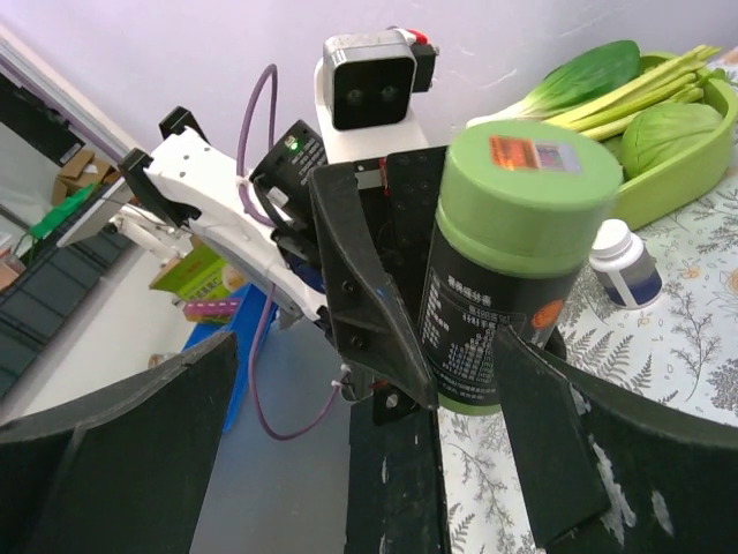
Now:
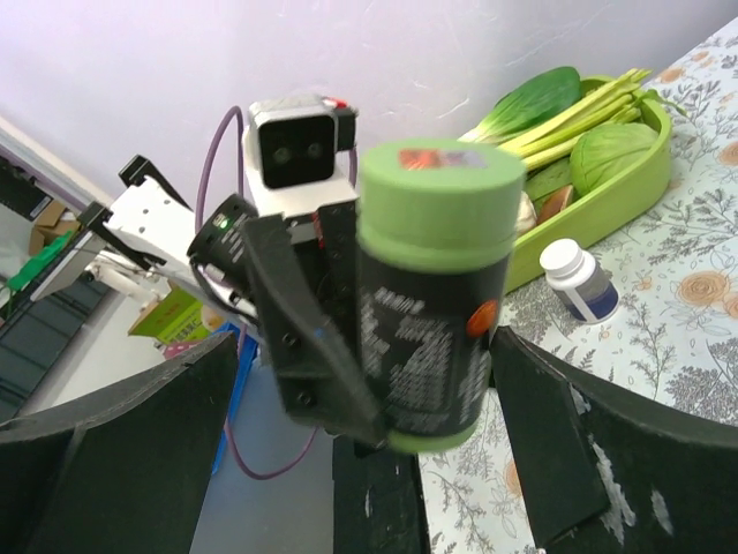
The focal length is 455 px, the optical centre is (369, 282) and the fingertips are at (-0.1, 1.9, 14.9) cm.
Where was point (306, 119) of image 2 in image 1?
[384, 61]
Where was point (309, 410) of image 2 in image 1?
[361, 353]
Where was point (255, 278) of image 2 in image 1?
[319, 223]
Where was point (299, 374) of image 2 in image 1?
[355, 322]
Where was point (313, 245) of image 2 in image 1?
[377, 192]
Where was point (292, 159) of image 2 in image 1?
[364, 102]
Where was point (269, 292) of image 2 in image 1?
[332, 241]
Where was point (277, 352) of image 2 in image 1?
[334, 296]
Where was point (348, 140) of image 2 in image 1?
[425, 81]
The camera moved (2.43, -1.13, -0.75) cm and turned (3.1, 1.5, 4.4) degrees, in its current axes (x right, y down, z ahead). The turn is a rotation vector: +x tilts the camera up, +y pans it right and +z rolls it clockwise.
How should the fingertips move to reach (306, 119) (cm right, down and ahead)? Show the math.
Same point in image 1: (384, 61)
Lens distortion: small
Without the rotation = (384, 61) rotated by (-3.1, -1.5, -4.4) degrees = (356, 91)
Shift in x = 356 − 306 = 50 px
Pixels from centre = 356 − 369 = -13 px
Depth = (focal length × move right − pixels from centre × move ahead) ÷ shift = (455 × 2.43 − (-13) × (-0.75)) ÷ 50 = (1105.65 − 9.75) ÷ 50 = 1095.9 ÷ 50 = 21.9 cm
Right of the camera = (x − centre x) × depth ÷ focal length = (306 − 369) × 21.9 ÷ 455 = -3.0 cm
Down from the camera = (y − centre y) × depth ÷ focal length = (119 − 282) × 21.9 ÷ 455 = -7.8 cm
From the fingertips = (right, down, depth) − fingertips = (-3.0, -7.8, 21.9) − (-0.1, 1.9, 14.9) = (-2.9, -9.7, 7.0) cm
Would the fingertips close on that exact spot? no
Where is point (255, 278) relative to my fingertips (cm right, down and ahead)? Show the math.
Same point in image 1: (319, 223)
Lens distortion: small
Without the rotation = (319, 223) rotated by (-3.1, -1.5, -4.4) degrees = (304, 252)
Shift in x = 304 − 255 = 49 px
Pixels from centre = 304 − 369 = -65 px
Depth = (focal length × move right − pixels from centre × move ahead) ÷ shift = (455 × 2.43 − (-65) × (-0.75)) ÷ 49 = (1105.65 − 48.75) ÷ 49 = 1056.9 ÷ 49 = 21.6 cm
Right of the camera = (x − centre x) × depth ÷ focal length = (255 − 369) × 21.6 ÷ 455 = -5.4 cm
Down from the camera = (y − centre y) × depth ÷ focal length = (278 − 282) × 21.6 ÷ 455 = -0.2 cm
From the fingertips = (right, down, depth) − fingertips = (-5.4, -0.2, 21.6) − (-0.1, 1.9, 14.9) = (-5.3, -2.1, 6.7) cm
Would the fingertips close on that exact spot? no
